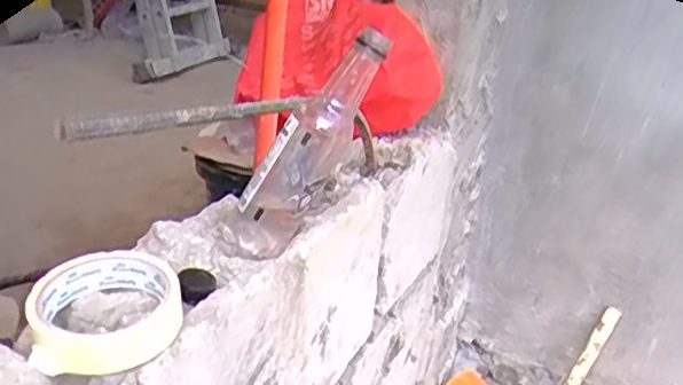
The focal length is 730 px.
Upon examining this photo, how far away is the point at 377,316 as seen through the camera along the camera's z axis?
0.868 m

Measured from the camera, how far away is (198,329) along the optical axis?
1.603 feet

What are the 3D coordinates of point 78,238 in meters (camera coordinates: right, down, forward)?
(-0.567, 0.100, 1.570)

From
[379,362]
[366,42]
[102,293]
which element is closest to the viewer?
[102,293]

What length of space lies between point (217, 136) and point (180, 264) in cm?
59.8

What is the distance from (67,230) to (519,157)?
95.2cm

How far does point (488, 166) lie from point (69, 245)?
89.0 centimetres

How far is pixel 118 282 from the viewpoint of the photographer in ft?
1.647

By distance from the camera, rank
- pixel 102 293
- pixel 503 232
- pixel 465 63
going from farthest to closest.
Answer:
pixel 503 232
pixel 465 63
pixel 102 293

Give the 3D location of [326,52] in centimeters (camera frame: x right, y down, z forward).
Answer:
(-2.2, -20.3, 105.5)

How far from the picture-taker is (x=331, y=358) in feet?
2.361

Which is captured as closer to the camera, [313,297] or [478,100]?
[313,297]

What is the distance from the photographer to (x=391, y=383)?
1012 millimetres

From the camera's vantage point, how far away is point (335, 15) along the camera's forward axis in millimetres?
1060

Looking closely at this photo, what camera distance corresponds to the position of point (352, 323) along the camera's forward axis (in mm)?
778

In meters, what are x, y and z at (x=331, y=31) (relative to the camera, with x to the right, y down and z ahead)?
(-0.014, -0.230, 1.039)

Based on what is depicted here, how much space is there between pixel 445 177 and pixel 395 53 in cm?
18.5

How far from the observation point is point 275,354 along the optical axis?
1.963 ft

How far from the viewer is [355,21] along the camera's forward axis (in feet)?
3.305

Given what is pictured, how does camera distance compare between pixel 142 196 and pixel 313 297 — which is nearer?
pixel 313 297

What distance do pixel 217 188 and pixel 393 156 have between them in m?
0.338

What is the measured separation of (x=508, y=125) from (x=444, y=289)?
0.313 meters

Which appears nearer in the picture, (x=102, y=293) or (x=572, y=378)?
(x=102, y=293)
